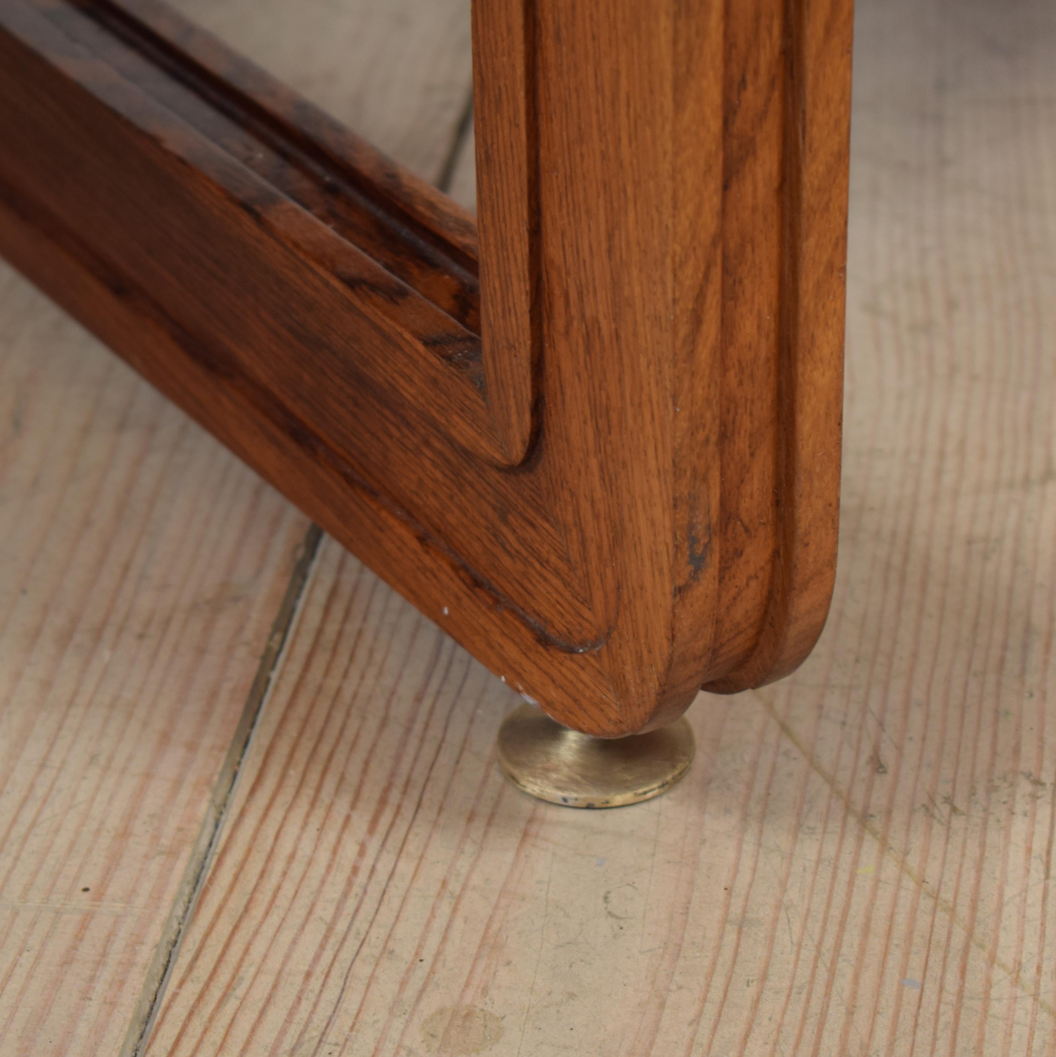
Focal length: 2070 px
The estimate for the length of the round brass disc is 3.2 cm.
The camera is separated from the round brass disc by 34.7 cm.
